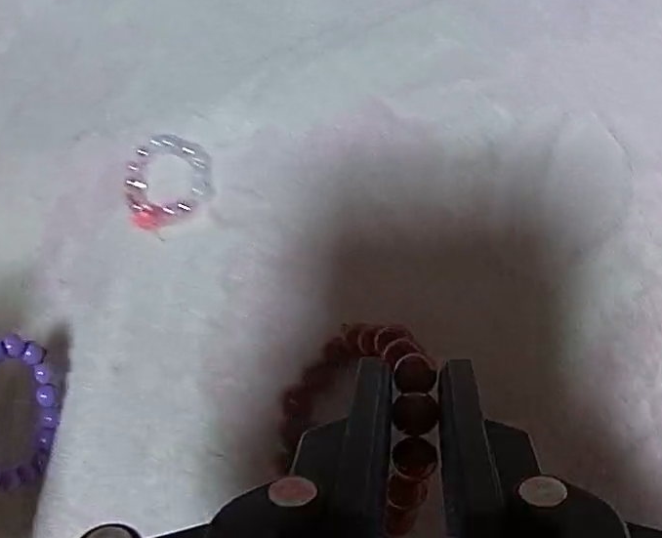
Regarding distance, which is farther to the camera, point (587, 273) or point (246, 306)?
point (246, 306)

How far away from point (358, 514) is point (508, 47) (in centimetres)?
17.6

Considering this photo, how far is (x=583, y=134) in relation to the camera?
0.171 metres

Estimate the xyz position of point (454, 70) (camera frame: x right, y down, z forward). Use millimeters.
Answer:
(43, -71, 203)

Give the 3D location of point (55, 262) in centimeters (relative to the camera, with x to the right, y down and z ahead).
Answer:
(-13.4, -0.1, 27.0)

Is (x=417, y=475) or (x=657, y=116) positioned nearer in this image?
(x=417, y=475)

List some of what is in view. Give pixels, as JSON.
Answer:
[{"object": "dark red bead bracelet", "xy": [404, 425]}]

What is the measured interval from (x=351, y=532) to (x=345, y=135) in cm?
16.1

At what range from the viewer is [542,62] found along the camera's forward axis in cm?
18.8

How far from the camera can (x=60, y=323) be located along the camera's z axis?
247mm

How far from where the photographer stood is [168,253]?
230 mm

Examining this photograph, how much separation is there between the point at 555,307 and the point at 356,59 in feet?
0.428

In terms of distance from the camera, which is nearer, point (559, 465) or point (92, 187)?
point (559, 465)

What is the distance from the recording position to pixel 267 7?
0.282 m

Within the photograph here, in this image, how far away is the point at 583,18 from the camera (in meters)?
0.190

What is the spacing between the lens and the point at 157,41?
321 millimetres

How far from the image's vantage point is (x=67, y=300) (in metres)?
0.251

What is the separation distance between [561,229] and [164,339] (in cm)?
14.0
